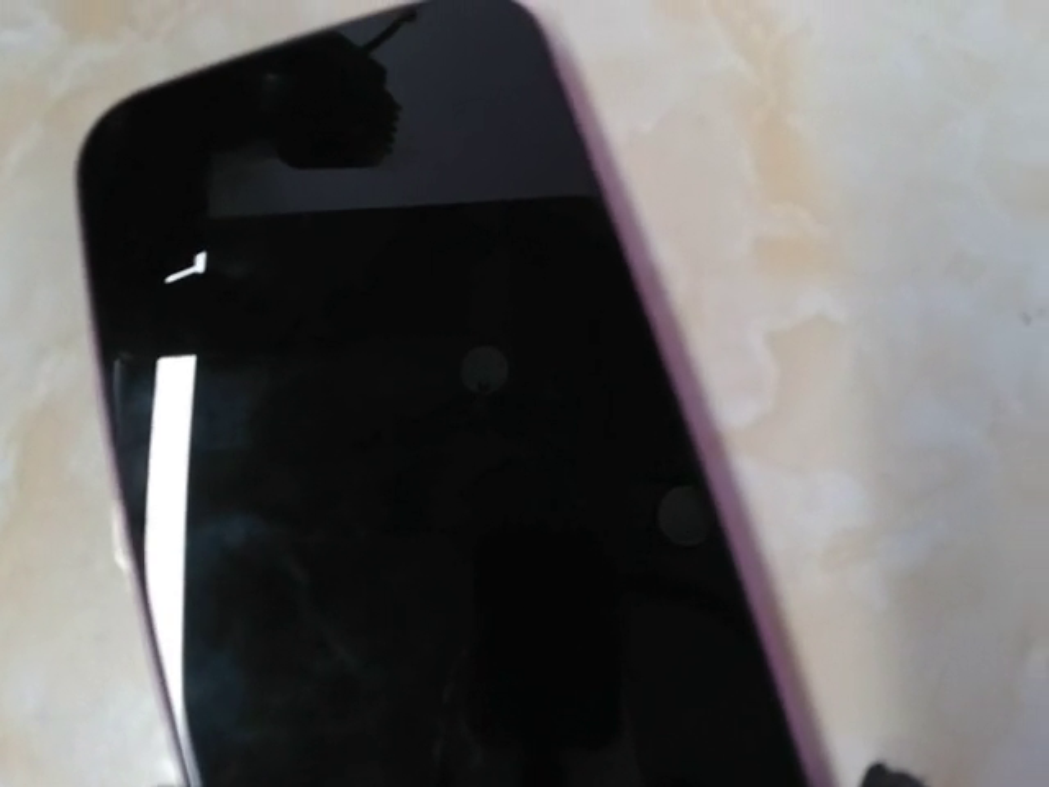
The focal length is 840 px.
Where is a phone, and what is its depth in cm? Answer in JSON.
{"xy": [428, 541], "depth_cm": 9.9}
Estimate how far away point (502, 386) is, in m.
0.103
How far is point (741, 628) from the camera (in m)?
0.098
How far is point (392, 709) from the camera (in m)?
0.095
